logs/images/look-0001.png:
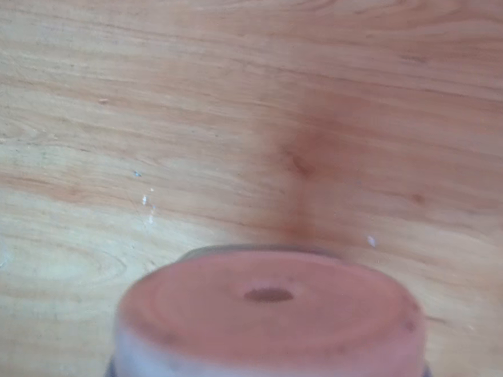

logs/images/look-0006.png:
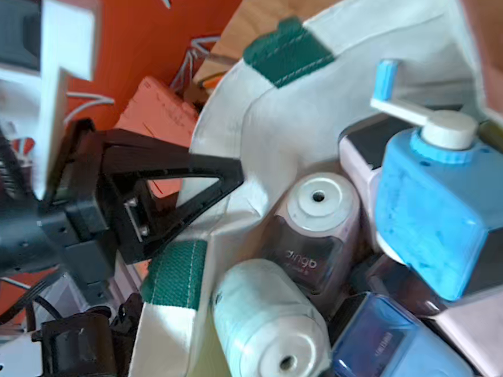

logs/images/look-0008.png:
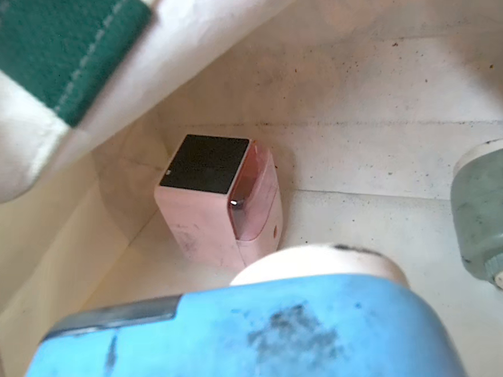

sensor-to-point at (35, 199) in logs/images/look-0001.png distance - 18.4 centimetres
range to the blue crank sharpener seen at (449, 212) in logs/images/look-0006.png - 17.8 centimetres
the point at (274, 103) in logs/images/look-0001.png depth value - 18.4 centimetres
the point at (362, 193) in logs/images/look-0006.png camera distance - 26.5 centimetres
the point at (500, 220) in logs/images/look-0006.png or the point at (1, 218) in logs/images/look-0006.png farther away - the point at (1, 218) in logs/images/look-0006.png
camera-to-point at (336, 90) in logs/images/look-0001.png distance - 18.3 centimetres
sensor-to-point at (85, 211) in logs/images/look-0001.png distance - 18.2 centimetres
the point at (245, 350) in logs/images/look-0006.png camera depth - 18.7 centimetres
